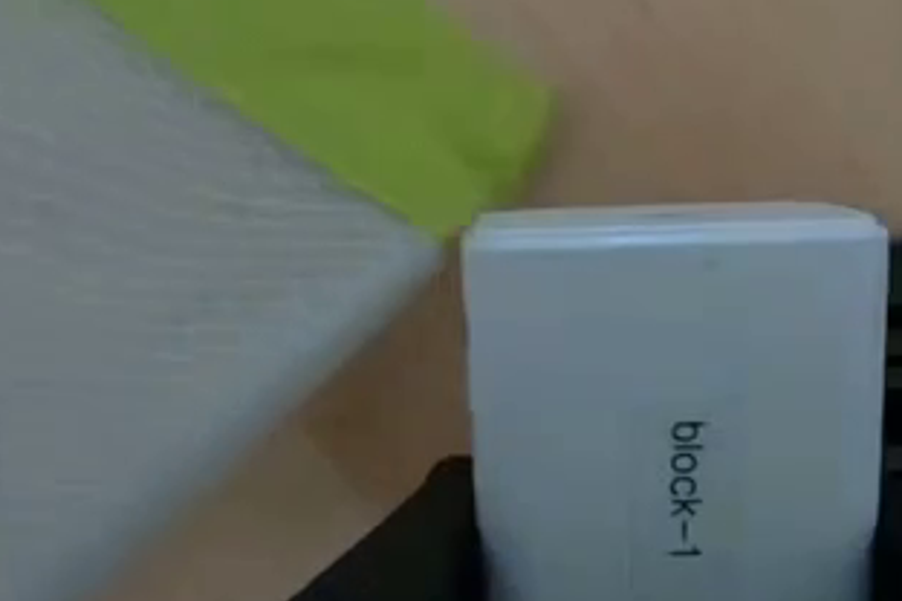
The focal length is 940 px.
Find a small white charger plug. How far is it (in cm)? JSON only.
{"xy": [675, 325], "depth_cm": 8.0}
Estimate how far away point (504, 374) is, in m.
0.08
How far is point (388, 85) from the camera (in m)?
0.13
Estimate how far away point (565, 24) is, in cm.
12.8
